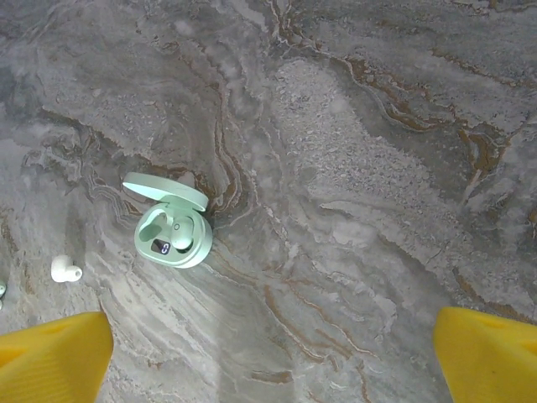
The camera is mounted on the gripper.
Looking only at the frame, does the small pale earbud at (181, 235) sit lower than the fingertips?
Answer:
No
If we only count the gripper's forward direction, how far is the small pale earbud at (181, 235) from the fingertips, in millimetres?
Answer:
111 mm
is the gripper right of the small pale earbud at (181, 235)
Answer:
Yes
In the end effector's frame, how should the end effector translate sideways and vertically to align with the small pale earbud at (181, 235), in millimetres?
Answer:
57 mm to the left and 37 mm down
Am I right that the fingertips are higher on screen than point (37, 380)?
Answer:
Yes
